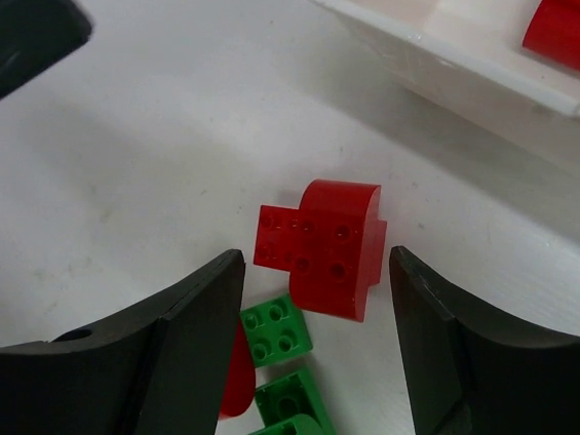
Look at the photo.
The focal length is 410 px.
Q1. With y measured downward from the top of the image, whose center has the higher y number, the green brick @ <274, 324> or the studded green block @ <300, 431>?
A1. the studded green block

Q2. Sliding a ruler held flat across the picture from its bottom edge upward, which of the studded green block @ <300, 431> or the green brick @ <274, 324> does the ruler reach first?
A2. the studded green block

